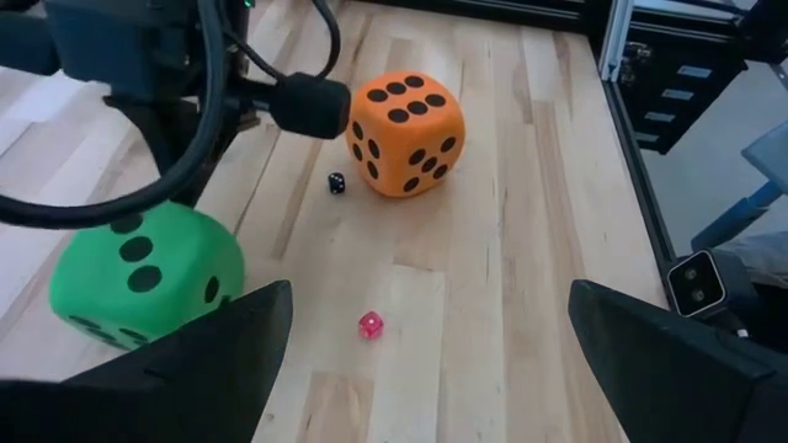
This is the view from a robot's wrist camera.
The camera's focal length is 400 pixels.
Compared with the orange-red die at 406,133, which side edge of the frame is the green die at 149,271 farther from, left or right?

Right.

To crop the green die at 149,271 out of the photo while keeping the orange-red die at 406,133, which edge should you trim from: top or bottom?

Bottom.

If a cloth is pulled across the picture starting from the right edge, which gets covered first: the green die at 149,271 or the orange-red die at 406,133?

The orange-red die.

